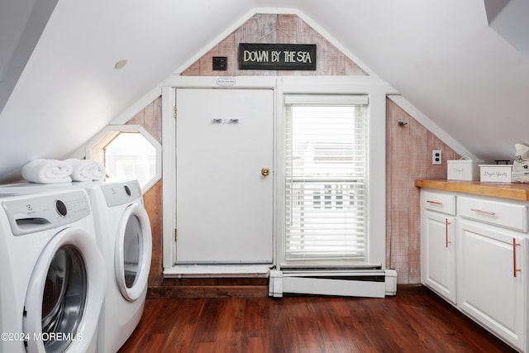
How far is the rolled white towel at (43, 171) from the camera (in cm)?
165.7
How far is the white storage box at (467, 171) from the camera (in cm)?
221.5
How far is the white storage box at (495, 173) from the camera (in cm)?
199.2
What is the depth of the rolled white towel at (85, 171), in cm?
183.2
